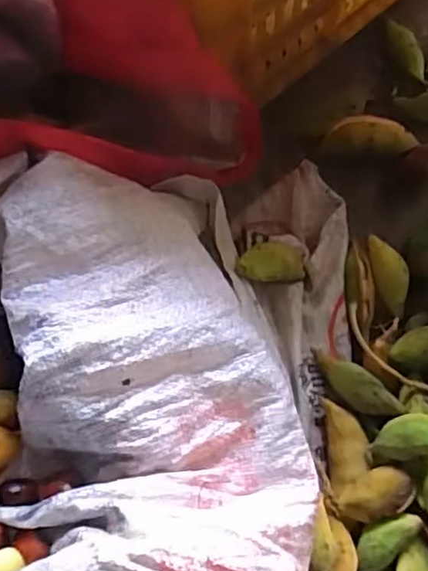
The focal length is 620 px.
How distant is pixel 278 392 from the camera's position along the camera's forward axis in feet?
1.193

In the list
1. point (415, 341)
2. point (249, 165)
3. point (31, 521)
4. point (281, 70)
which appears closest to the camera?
point (31, 521)

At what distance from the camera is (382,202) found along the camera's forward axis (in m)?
0.513

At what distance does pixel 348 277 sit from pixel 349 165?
103mm

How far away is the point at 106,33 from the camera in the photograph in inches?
15.67

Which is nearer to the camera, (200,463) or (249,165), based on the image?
(200,463)

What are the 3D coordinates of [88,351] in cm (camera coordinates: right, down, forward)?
(-6.3, 3.4, 32.9)

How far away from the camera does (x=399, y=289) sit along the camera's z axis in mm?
468

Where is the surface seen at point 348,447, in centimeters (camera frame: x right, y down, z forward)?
(9.3, 11.1, 41.5)

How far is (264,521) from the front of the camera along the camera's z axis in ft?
1.094

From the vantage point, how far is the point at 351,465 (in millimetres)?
412

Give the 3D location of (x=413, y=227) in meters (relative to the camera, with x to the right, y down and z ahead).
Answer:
(0.169, -0.049, 0.503)

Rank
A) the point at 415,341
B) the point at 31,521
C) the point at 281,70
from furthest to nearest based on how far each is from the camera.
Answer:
the point at 281,70
the point at 415,341
the point at 31,521

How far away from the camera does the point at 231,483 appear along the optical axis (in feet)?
1.182

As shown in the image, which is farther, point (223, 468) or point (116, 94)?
point (116, 94)

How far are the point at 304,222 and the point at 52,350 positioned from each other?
0.846 ft

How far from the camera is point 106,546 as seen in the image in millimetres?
304

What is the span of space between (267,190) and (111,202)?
18.5cm

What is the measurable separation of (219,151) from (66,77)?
122 mm

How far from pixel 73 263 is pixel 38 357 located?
62 millimetres

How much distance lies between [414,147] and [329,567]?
13.53 inches

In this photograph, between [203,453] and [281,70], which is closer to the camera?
[203,453]

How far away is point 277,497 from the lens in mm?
358
